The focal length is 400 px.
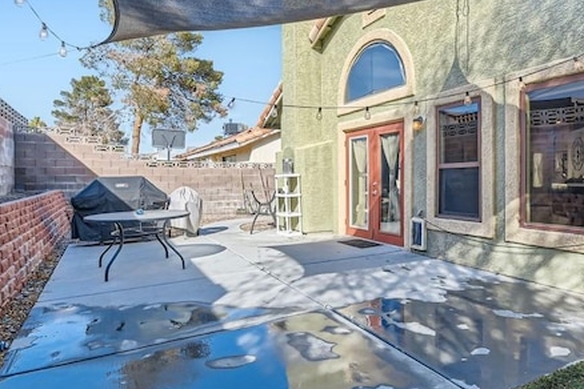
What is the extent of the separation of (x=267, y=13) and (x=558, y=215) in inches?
178

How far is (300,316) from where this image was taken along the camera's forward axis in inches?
168

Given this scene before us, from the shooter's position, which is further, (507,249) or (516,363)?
(507,249)

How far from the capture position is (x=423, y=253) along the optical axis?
695 centimetres

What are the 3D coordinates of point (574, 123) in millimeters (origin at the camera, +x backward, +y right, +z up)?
(-4715, 3588, 904)

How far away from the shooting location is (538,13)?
4843 millimetres

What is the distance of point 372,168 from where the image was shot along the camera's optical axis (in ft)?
27.5

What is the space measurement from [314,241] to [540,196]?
185 inches

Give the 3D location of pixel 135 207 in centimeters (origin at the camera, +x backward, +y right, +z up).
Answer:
(-966, -355, -27)

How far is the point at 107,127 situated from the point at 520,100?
87.5 ft

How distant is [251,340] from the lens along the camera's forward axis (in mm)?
3703

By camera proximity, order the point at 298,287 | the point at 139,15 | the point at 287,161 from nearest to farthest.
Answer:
the point at 139,15
the point at 298,287
the point at 287,161

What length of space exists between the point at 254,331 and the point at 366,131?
570cm

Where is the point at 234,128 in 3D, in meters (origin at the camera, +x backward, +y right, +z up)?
(-22.77, -3.15, 3.73)

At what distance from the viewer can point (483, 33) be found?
5648mm

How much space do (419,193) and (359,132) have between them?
2355mm

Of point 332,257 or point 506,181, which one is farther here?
point 332,257

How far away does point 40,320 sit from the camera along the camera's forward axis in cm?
447

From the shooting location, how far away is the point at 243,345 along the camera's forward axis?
361cm

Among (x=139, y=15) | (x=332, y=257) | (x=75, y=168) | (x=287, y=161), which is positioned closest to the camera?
(x=139, y=15)

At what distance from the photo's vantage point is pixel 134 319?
4.42m

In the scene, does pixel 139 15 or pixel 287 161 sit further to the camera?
pixel 287 161

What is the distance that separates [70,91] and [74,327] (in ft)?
98.1
